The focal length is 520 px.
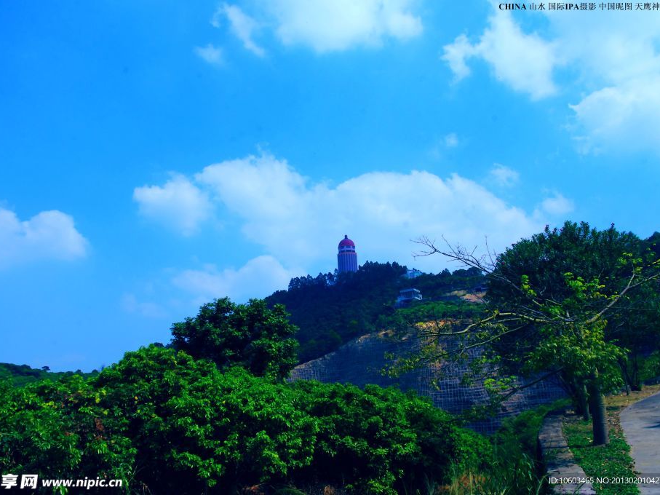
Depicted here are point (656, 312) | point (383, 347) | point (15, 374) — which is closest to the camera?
point (656, 312)

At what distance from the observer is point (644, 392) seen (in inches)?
812

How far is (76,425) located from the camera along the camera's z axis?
32.9 feet

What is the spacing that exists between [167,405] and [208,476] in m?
1.90

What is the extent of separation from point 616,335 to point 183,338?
16.5 meters

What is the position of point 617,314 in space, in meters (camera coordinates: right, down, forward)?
(6.24, 1.45, 11.12)

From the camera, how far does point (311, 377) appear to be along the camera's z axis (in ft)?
155

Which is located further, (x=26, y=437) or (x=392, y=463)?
(x=392, y=463)

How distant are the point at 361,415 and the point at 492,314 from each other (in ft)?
11.8

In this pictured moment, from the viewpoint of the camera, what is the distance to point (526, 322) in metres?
10.3

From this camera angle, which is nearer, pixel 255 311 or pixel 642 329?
pixel 642 329

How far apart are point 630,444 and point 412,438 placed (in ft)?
14.1

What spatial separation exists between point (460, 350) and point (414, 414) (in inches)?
118

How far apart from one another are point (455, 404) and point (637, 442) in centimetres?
2339

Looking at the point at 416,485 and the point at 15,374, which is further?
the point at 15,374

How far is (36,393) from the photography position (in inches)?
470

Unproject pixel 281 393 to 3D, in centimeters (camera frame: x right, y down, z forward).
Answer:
(-111, 340, 1207)

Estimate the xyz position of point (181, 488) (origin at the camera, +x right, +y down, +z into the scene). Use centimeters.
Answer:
(-309, 503, 1086)

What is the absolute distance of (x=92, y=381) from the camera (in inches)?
519

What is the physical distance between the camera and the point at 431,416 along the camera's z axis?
11.6 m

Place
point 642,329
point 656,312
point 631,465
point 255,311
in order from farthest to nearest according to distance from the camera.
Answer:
point 255,311
point 642,329
point 656,312
point 631,465

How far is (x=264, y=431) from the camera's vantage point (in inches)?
404

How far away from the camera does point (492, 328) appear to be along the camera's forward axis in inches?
452
